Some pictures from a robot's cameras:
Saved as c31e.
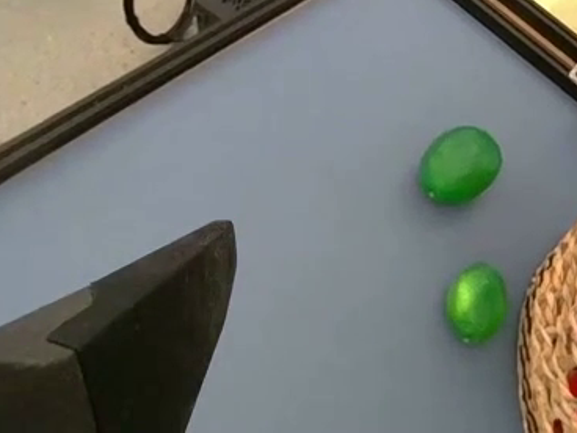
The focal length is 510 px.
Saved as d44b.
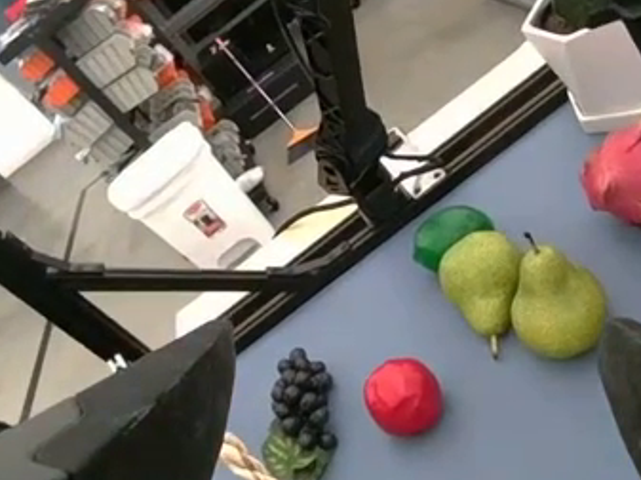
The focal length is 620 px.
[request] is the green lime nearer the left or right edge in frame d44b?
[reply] Right.
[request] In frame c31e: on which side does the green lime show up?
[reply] Right.
